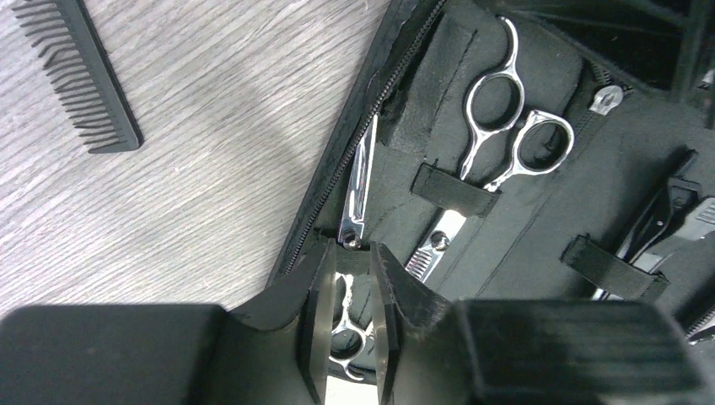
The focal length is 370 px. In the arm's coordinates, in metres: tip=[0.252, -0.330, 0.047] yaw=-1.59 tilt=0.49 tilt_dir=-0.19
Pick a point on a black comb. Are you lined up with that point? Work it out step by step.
Black comb: at (56, 21)
Spot straight below the gripper: (345, 224)
Gap right in the picture ~ -0.108 m
Gap up in the picture ~ 0.084 m
Picture right, in the arm's axes = (cos(yaw), sin(yaw)) = (cos(-1.59), sin(-1.59)) = (-0.019, -1.000)
Picture up, in the arm's axes = (-sin(yaw), cos(yaw)) = (1.000, -0.019)
Move = gap right * picture right + gap up * picture up = -0.108 * (-0.019, -1.000) + 0.084 * (1.000, -0.019) = (0.086, 0.106) m
New position = tip + move = (0.252, -0.330) + (0.086, 0.106) = (0.338, -0.224) m
Length of the move = sqrt(0.086**2 + 0.106**2) = 0.136 m
Lined up (within 0.02 m)? 0.136 >= 0.02, so no
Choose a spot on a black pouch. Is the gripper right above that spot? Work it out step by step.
Black pouch: at (440, 44)
Spot straight below the gripper: (345, 224)
Gap right in the picture ~ 0.038 m
Gap up in the picture ~ 0.077 m
Picture right, in the arm's axes = (cos(yaw), sin(yaw)) = (cos(-1.59), sin(-1.59)) = (-0.019, -1.000)
Picture up, in the arm's axes = (-sin(yaw), cos(yaw)) = (1.000, -0.019)
Move = gap right * picture right + gap up * picture up = 0.038 * (-0.019, -1.000) + 0.077 * (1.000, -0.019) = (0.076, -0.039) m
New position = tip + move = (0.252, -0.330) + (0.076, -0.039) = (0.328, -0.369) m
Length of the move = sqrt(0.076**2 + (-0.039)**2) = 0.085 m
Lined up (within 0.02 m)? 0.085 >= 0.02, so no
